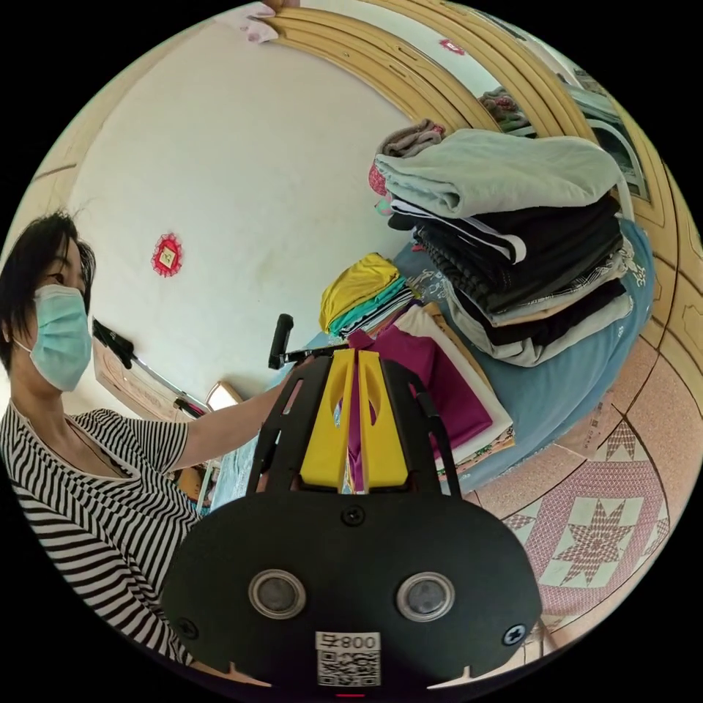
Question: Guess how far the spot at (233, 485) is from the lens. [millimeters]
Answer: Estimated at 1155 mm.

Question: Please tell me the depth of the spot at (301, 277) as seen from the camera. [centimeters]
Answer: 134.8 cm from the camera.

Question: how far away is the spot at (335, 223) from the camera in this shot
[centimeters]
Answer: It's 117.2 cm away.

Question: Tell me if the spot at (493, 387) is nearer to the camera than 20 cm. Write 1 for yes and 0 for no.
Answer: 0

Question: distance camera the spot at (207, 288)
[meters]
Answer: Roughly 1.279 m.

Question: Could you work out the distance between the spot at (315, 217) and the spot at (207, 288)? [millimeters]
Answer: They're about 946 mm apart.

